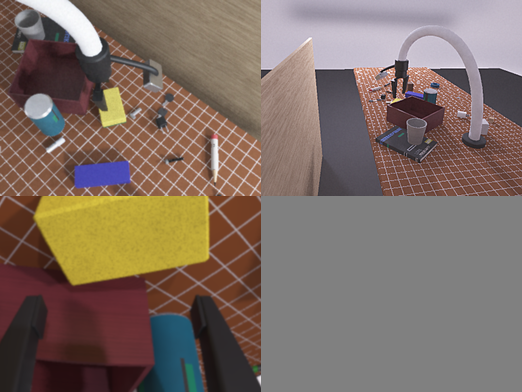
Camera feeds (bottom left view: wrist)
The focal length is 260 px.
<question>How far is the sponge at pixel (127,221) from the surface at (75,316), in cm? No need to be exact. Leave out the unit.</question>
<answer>8</answer>
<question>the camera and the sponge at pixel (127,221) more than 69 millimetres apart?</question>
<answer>Yep</answer>
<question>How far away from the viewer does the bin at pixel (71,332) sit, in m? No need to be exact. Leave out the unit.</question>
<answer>0.18</answer>
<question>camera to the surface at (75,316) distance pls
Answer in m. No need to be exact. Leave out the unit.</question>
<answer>0.19</answer>
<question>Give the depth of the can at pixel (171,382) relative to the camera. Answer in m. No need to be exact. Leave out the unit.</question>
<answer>0.22</answer>
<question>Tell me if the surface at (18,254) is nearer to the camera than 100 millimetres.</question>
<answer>Nope</answer>
